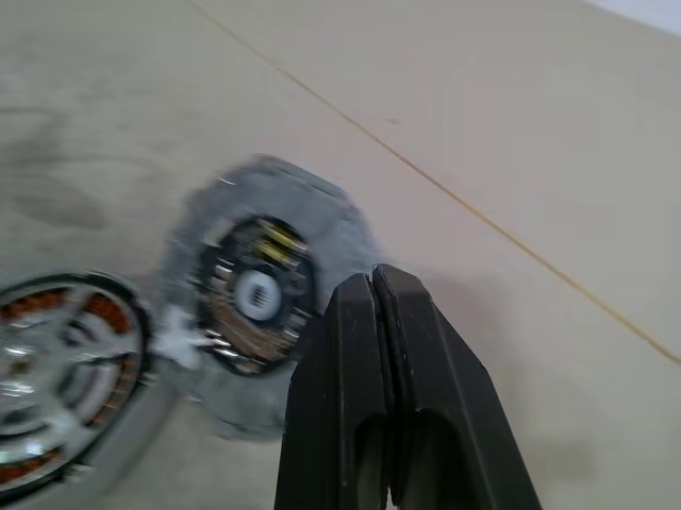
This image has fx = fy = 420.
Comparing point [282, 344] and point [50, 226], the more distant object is point [50, 226].
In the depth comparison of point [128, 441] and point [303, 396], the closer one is point [303, 396].
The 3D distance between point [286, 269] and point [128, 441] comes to 9 cm.
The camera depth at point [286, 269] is 13 cm.
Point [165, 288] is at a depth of 15 cm.
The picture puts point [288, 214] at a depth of 13 cm.
